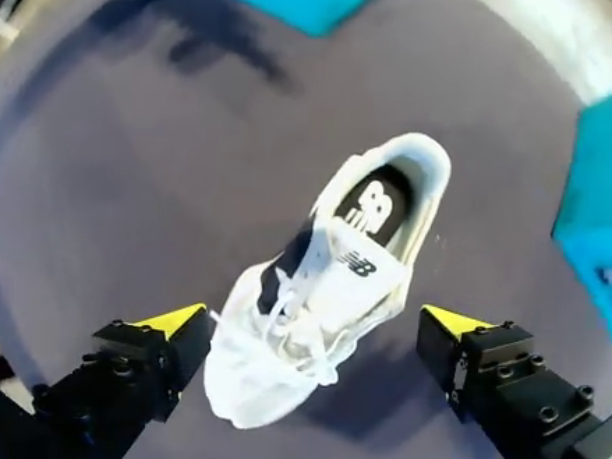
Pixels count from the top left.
Calculate the distance from pixel (110, 246) to the dark insole located at (375, 204). -> The estimated distance from the dark insole located at (375, 204) to pixel (110, 246) is 274 mm.
Where along the depth axis is pixel (110, 246), counting from the camera? -> From the viewpoint of this photo, pixel (110, 246) is 266 mm away.
For this image, determine the depth of the dark insole located at (375, 204). -> The z-distance from the camera to the dark insole located at (375, 204) is 250 mm.
Please tell me the depth of pixel (541, 83) as seen from the camera. -> The distance between the camera and pixel (541, 83) comes out to 332 mm.
Tell me how far it is between pixel (541, 36) and pixel (379, 13). -> Straight-line distance, pixel (541, 36) to pixel (379, 13): 390 mm.
Taking pixel (285, 158) as the reference, how far behind it is pixel (541, 36) in depth? -> The offset in depth of pixel (541, 36) relative to pixel (285, 158) is 63 mm.
